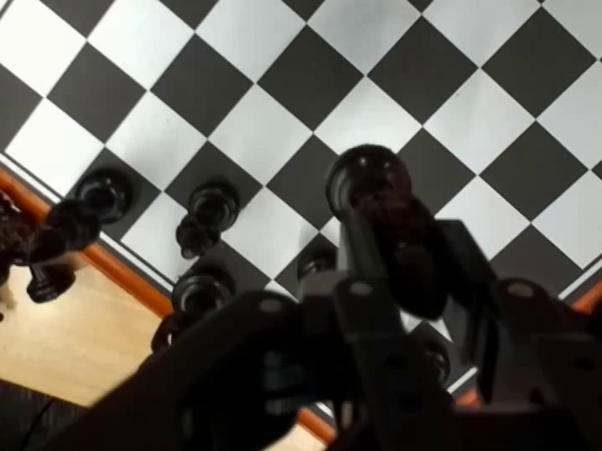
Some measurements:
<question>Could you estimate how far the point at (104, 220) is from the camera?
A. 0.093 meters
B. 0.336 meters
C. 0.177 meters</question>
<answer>B</answer>
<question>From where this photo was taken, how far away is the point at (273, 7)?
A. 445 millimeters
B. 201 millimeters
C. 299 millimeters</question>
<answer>C</answer>
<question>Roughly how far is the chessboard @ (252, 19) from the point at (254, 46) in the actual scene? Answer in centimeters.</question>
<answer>1.3 centimeters</answer>
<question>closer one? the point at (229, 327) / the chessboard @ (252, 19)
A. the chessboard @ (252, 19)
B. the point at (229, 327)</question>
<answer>B</answer>
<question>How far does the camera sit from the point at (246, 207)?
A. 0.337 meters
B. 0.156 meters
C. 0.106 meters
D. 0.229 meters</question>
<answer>A</answer>
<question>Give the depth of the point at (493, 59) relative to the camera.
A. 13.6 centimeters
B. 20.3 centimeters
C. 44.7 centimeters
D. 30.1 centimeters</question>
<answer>D</answer>
